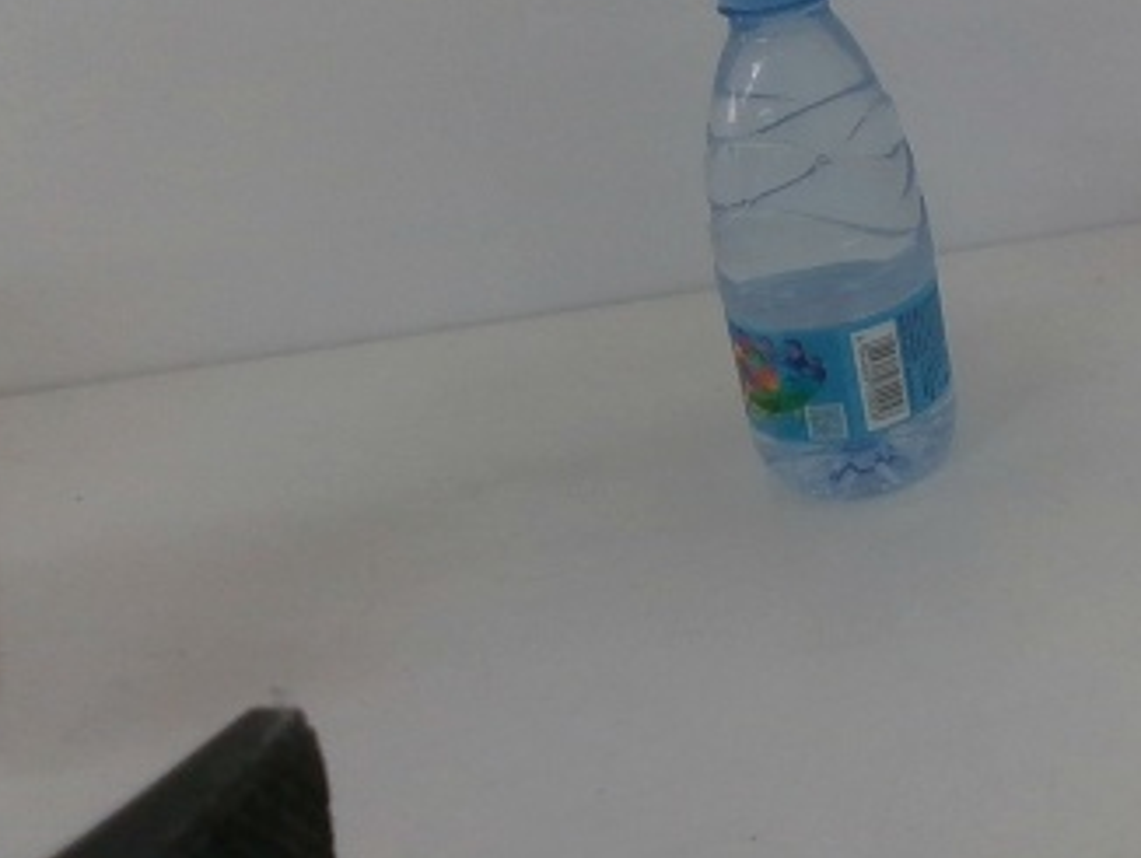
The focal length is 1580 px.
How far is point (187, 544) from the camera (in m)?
0.548
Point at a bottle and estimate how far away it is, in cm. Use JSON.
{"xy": [824, 260], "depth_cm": 45.5}
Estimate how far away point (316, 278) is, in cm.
66.1
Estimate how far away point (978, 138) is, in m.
0.615
